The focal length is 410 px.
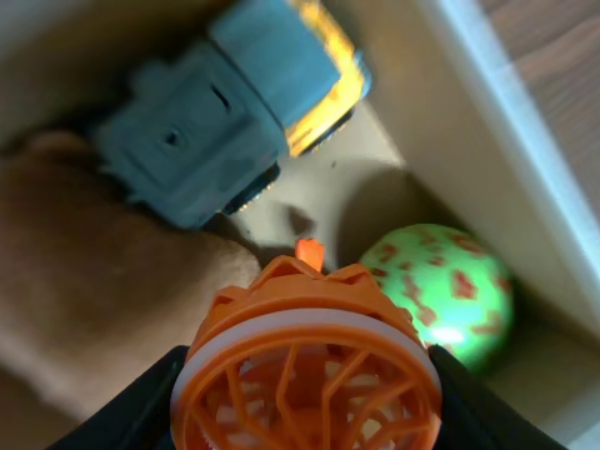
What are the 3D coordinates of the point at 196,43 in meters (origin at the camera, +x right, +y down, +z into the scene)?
(-0.032, -0.056, 0.125)

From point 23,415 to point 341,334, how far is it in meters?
0.13

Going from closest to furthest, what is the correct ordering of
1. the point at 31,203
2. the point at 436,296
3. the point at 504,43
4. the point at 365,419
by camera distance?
the point at 365,419 < the point at 31,203 < the point at 436,296 < the point at 504,43

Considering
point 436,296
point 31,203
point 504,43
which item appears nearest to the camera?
point 31,203

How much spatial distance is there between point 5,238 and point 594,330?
182mm

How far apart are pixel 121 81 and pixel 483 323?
0.477 ft

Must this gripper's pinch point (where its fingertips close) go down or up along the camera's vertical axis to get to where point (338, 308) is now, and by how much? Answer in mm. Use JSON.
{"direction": "up", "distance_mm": 19}

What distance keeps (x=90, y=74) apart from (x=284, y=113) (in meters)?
0.06

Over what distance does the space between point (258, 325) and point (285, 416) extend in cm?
1.6

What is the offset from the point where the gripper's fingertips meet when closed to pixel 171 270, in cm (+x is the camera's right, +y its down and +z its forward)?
(-4.3, -1.8, 4.2)

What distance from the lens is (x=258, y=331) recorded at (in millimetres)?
69

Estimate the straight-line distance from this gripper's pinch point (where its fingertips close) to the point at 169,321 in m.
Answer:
0.06

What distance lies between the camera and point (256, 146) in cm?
13.1

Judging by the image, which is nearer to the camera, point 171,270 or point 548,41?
point 171,270

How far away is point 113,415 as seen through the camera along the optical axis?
0.212 feet

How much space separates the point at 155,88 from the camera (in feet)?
0.41

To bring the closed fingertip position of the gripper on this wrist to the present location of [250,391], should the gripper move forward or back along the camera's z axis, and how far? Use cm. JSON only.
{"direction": "back", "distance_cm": 2.3}

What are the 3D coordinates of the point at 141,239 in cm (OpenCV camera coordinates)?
(-5.2, 0.5, 13.3)

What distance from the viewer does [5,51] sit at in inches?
4.10

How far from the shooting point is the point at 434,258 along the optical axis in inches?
5.77

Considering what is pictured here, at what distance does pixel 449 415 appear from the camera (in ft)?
0.21

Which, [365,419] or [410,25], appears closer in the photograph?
[365,419]

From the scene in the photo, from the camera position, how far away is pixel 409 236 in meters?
0.16

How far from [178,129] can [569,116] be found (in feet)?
0.68

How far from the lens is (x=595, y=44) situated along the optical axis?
215 millimetres

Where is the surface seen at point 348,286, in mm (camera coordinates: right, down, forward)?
(9, 12, 80)

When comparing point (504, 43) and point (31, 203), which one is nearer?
point (31, 203)
